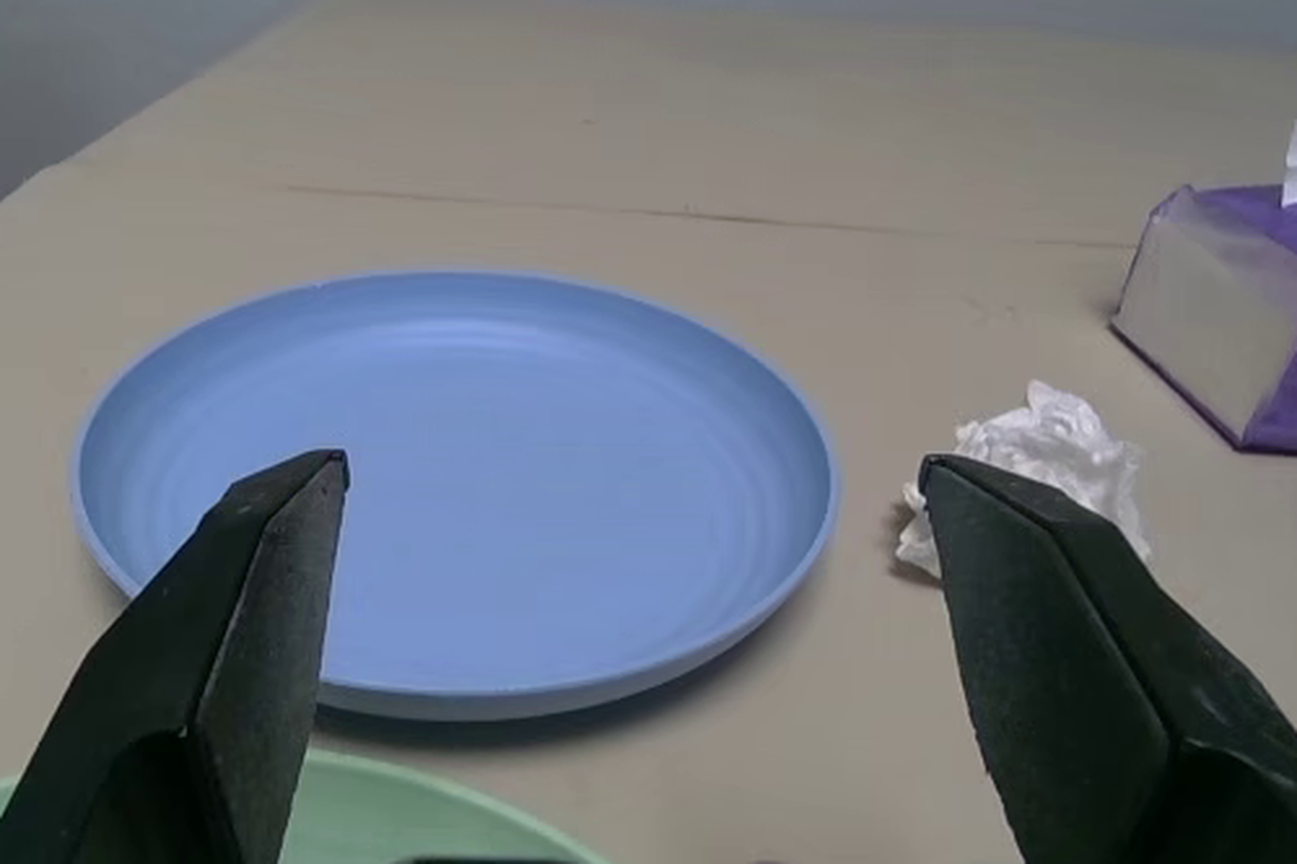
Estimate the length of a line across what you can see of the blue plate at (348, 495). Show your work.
Real size: about 17.7 cm
Opposite edges: (76, 495), (836, 495)
Size in pixels = 836 - 76 = 760 px
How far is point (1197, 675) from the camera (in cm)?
7.7
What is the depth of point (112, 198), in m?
0.476
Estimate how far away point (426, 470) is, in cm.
28.0
